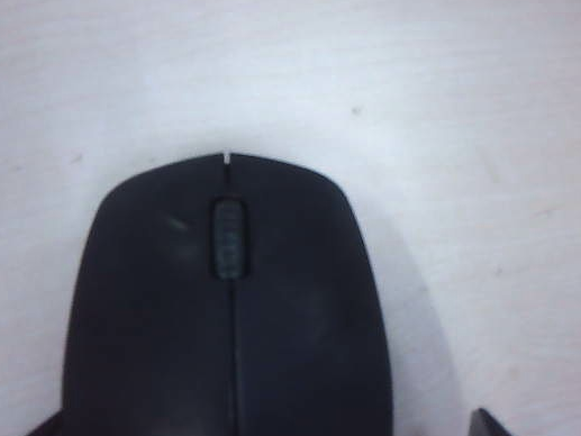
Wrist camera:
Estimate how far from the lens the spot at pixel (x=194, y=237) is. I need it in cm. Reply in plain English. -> I'd say 10.2 cm.
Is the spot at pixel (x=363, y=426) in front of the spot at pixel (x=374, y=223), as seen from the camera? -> yes
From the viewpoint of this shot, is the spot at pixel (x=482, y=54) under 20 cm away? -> yes
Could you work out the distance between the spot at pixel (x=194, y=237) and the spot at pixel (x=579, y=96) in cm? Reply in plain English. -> The distance is about 12.5 cm.
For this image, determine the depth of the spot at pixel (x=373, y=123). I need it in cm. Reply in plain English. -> Looks like 14.2 cm.
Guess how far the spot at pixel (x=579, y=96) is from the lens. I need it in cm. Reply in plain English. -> Somewhere near 15.1 cm.
